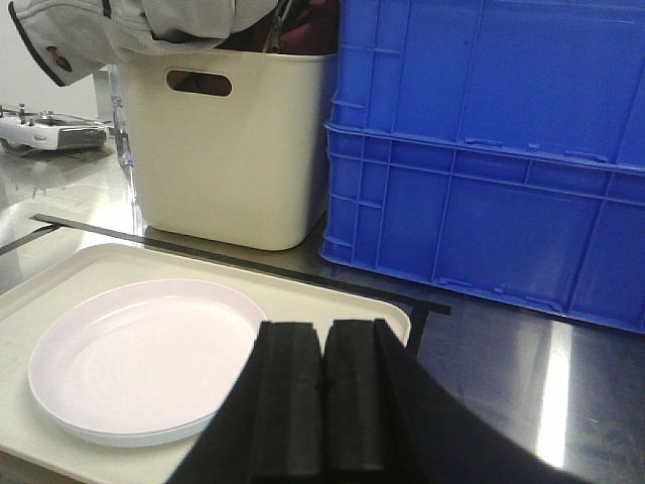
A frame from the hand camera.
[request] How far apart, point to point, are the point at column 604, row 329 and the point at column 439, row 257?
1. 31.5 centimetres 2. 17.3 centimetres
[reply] 2.
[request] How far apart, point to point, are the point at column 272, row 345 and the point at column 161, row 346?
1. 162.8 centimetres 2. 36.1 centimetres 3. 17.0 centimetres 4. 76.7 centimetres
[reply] 2.
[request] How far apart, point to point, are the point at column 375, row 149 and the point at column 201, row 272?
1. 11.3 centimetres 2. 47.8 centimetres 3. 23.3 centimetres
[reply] 3.
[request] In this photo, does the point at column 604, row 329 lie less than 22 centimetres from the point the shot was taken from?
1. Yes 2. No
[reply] 2.
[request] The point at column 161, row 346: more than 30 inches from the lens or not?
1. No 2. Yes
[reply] 1.
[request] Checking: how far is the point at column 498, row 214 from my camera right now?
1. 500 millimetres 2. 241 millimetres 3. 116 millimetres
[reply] 1.
